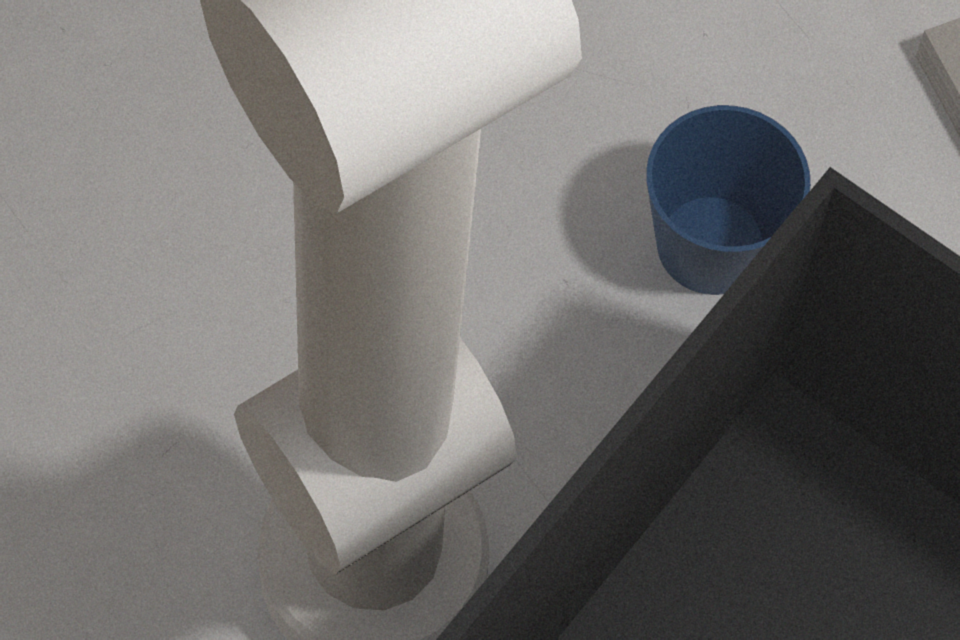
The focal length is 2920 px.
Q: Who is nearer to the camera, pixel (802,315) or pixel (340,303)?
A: That's pixel (340,303).
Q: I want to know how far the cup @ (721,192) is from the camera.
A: About 1.60 metres.
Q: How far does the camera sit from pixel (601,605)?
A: The depth is 1.50 metres.
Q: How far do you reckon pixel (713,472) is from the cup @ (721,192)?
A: Roughly 0.16 metres.
